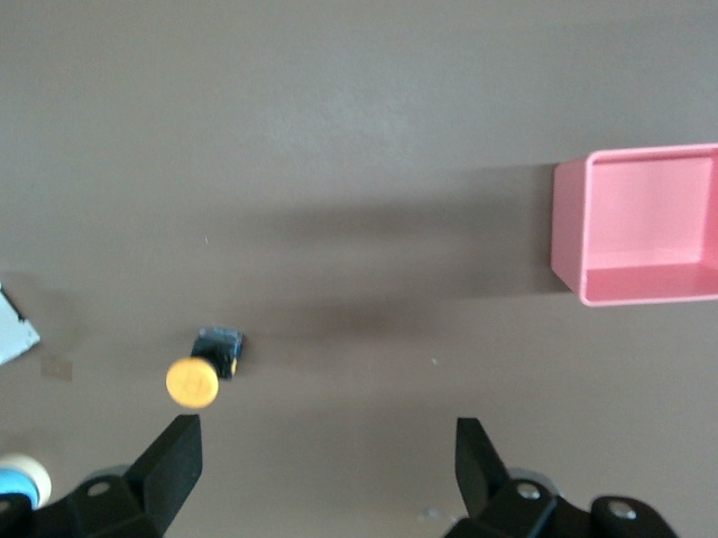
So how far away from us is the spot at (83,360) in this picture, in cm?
The depth is 40.3 centimeters.

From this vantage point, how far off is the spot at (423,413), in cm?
Approximately 41.2 centimeters.

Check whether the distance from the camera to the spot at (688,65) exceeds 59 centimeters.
no

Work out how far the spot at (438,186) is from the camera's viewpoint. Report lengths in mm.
It's about 362 millimeters away.

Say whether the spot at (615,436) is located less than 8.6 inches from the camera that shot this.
no

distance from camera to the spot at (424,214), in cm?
About 36.8 centimeters from the camera.

